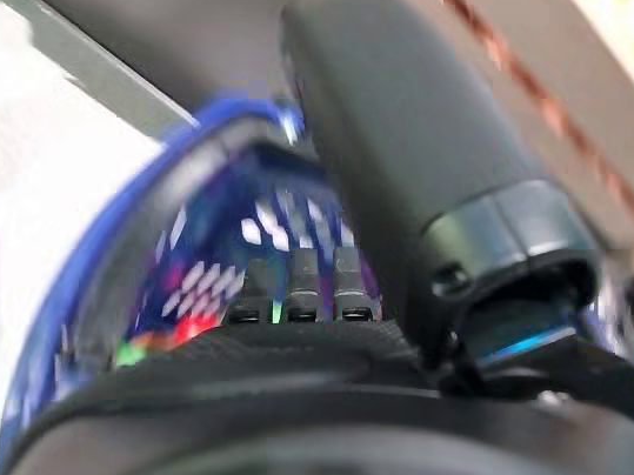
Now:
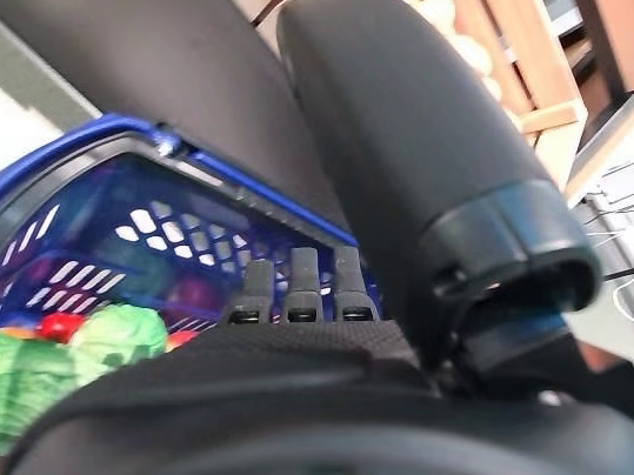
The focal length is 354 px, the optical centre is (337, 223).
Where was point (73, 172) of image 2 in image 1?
[204, 167]
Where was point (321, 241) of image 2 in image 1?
hidden
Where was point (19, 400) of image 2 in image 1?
hidden
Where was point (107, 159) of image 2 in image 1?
[234, 148]
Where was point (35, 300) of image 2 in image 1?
[169, 309]
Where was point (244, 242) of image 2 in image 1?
hidden
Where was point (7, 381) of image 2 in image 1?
hidden
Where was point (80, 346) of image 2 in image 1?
hidden
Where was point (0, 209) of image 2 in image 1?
[141, 222]
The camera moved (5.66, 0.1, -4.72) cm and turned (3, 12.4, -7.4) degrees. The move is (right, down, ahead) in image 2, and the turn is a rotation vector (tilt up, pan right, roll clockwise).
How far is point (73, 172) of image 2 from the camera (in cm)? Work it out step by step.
In image 1: (204, 167)
Lens distortion: small
Without the rotation = (204, 167) rotated by (-3, -12.4, 7.4) degrees = (118, 157)
Shift in x = 118 − 73 = 45 px
Pixels from centre = 118 − 337 = -219 px
Depth = (focal length × move right − pixels from centre × move ahead) / shift = (354 × 5.66 − (-219) × (-4.72)) / 45 = (2003.64 − 1033.68) / 45 = 969.96 / 45 = 21.6 cm
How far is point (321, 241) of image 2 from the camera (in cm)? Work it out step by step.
In image 1: hidden, so can't triangulate
Estimated depth ≈ 38.3 cm
